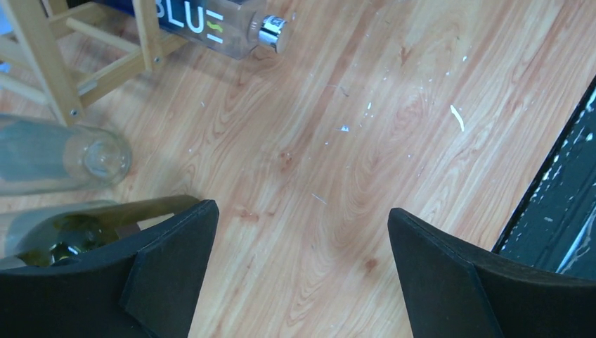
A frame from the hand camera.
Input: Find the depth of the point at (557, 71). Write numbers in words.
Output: Thirty-five centimetres
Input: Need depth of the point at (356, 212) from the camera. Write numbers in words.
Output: Thirty-eight centimetres
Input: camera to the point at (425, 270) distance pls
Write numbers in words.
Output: Ten centimetres
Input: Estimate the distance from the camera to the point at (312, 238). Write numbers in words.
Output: Thirty-nine centimetres
